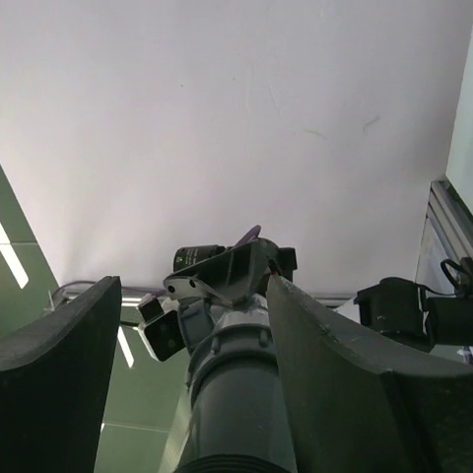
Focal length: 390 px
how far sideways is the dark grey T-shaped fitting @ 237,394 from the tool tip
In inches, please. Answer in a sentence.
Lining my fingers up with the dark grey T-shaped fitting @ 237,394 takes a sideways move of 0.9 in to the right.

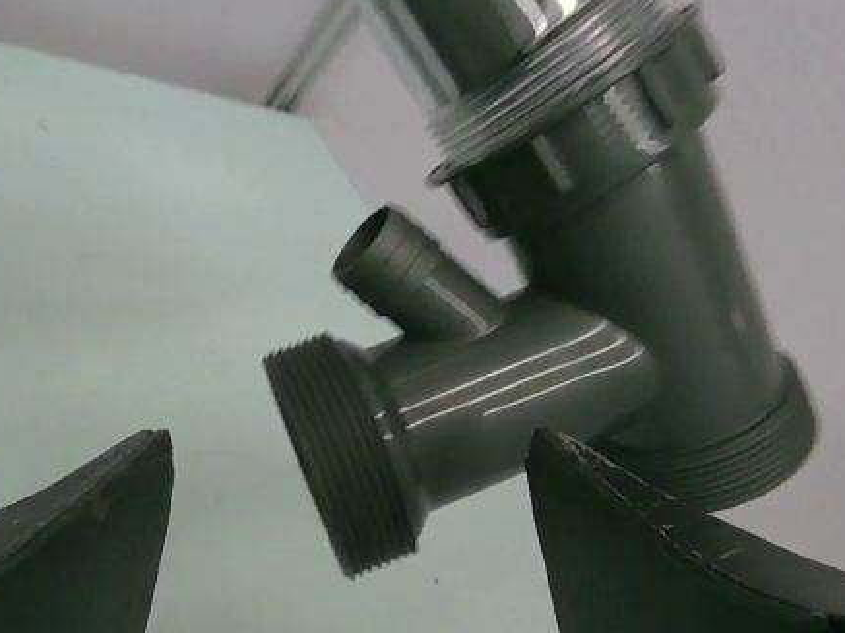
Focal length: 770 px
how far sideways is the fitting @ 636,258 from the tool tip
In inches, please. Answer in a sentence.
Lining my fingers up with the fitting @ 636,258 takes a sideways move of 2.5 in to the right.

